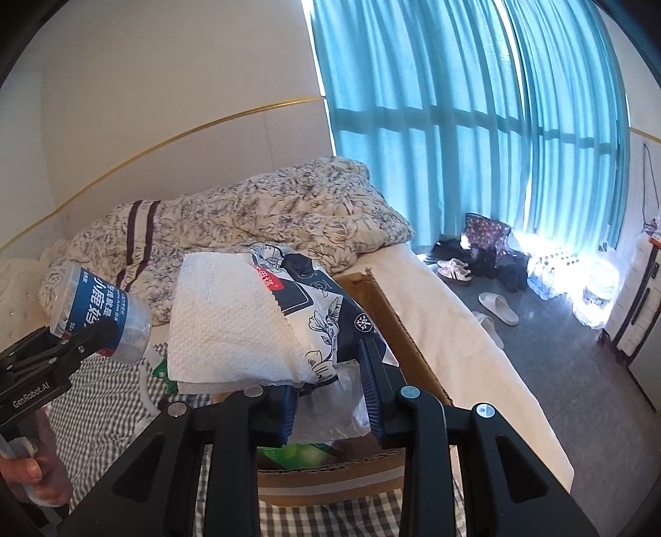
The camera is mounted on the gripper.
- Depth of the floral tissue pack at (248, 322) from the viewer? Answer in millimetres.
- Roughly 95 mm from the viewpoint.
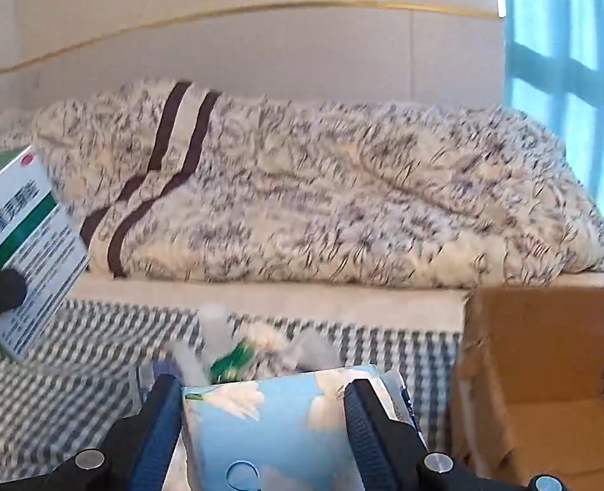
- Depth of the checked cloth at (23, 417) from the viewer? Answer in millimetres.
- Roughly 362 mm from the viewpoint.
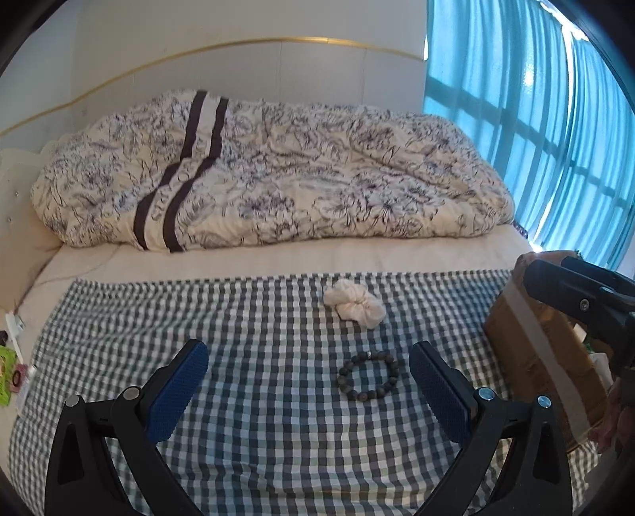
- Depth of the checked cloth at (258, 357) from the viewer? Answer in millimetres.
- Roughly 304 mm from the viewpoint.
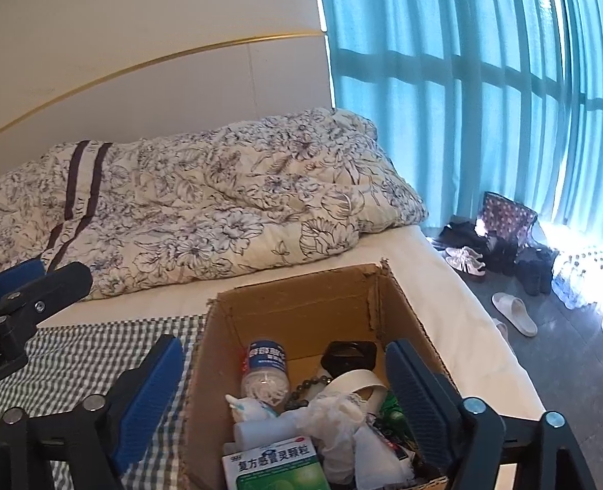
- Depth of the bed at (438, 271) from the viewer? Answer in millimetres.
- Roughly 588 mm from the viewpoint.
